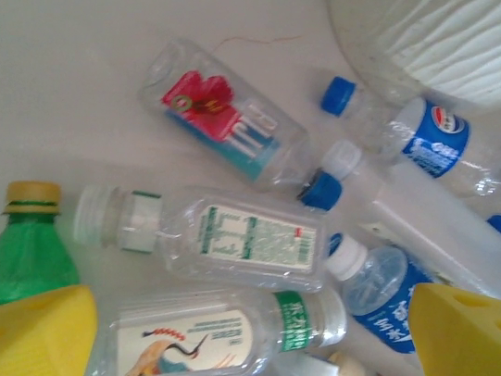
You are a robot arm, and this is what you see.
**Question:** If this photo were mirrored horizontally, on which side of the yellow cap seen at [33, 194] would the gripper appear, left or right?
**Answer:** left

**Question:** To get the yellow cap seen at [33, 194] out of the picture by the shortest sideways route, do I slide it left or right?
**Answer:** left

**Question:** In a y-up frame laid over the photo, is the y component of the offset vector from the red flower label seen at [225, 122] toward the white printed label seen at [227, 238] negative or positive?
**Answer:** negative

